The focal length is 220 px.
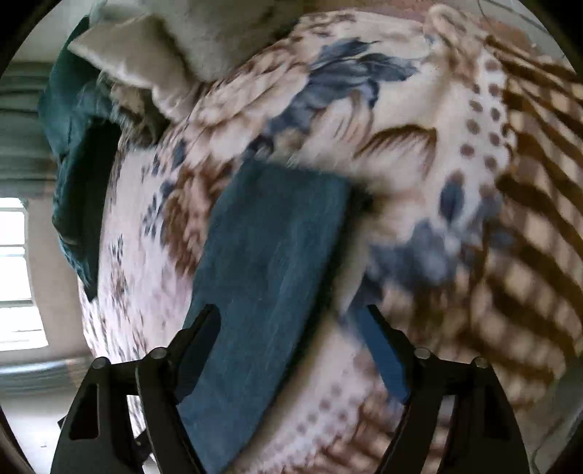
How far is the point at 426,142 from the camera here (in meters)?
0.125

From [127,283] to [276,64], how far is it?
457 millimetres

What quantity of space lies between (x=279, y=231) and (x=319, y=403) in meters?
0.148

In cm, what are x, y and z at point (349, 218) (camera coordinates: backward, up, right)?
(-15.4, 2.1, 4.1)

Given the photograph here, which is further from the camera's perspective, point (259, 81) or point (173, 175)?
point (173, 175)

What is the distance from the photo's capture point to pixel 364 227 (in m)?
0.148

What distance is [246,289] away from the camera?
185 mm

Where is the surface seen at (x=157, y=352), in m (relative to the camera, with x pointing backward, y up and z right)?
(-0.066, -0.038, -0.049)

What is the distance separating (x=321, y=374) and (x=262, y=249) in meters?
0.111

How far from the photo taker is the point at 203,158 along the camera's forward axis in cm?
24.6

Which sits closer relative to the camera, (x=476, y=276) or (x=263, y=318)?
(x=476, y=276)

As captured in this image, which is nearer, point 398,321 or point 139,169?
point 398,321

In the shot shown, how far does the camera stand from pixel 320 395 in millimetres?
157

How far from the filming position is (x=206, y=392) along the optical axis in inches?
8.12

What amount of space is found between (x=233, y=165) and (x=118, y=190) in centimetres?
43.6

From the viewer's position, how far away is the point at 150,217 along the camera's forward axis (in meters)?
0.315

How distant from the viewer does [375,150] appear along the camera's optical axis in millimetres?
145
